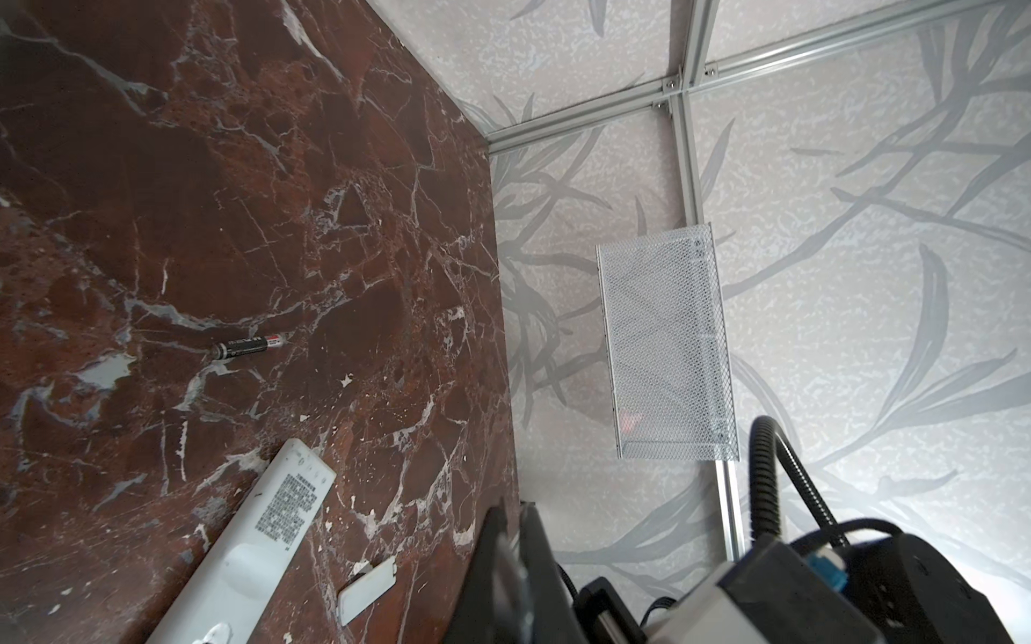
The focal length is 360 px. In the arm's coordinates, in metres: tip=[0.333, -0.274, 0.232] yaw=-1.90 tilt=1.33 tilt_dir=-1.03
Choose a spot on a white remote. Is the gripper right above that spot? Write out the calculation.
White remote: pixel (220, 605)
Where the gripper would land: (51, 508)
Offset right in the picture ≈ 0.075 m
Offset up in the picture ≈ -0.052 m
Picture right, in the arm's axes = (cos(yaw), sin(yaw)) = (cos(-1.90), sin(-1.90)) = (-0.323, -0.946)
Picture up, in the arm's axes = (-sin(yaw), cos(yaw)) = (0.946, -0.323)
Move = offset right * picture right + offset up * picture up = 0.075 * (-0.323, -0.946) + (-0.052) * (0.946, -0.323) = (-0.073, -0.054) m
New position = tip + move = (0.333, -0.274) + (-0.073, -0.054) = (0.260, -0.328) m
Length of the move = sqrt((-0.073)^2 + (-0.054)^2) = 0.091 m
Lined up (within 0.02 m)? 0.091 >= 0.02, so no
